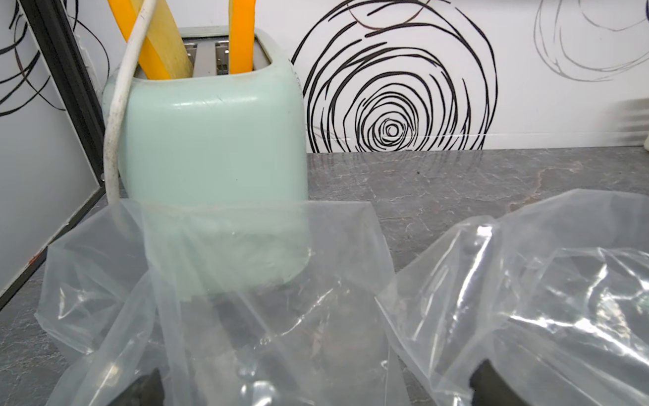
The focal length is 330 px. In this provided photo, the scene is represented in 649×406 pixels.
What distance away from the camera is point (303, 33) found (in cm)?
43.3

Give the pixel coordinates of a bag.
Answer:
(252, 363)

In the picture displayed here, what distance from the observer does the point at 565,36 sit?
1.483ft

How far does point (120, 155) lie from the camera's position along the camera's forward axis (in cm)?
18.7

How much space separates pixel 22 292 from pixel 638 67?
76.6 centimetres

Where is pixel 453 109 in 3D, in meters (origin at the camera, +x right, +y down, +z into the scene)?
(0.189, -0.129, 0.498)

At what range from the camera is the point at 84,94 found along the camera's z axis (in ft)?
1.41

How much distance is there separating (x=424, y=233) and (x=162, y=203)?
24.6cm

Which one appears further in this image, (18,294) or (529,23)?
(529,23)

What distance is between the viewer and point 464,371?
0.733 feet

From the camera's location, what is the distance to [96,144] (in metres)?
0.47

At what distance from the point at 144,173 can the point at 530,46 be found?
19.69 inches

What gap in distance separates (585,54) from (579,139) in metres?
0.12

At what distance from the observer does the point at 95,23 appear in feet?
1.35

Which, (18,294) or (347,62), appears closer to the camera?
(18,294)

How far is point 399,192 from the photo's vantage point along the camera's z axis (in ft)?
1.31

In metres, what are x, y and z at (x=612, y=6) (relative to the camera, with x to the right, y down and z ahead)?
(0.367, -0.235, 0.435)

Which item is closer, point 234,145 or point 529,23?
point 234,145
